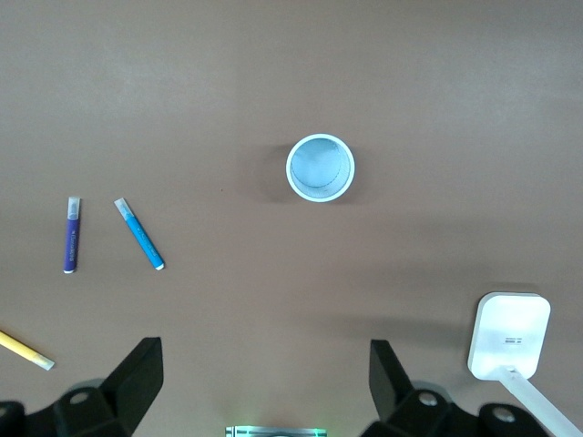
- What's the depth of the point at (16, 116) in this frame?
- In this image, the depth of the point at (16, 116) is roughly 54.3 cm.
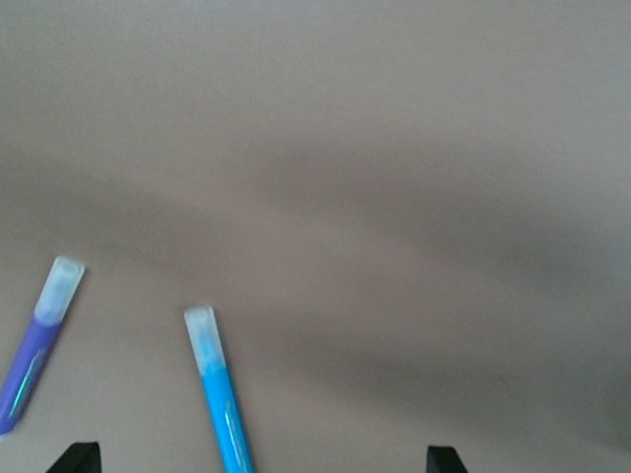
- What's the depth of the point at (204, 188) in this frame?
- In this image, the depth of the point at (204, 188) is roughly 27.2 cm.
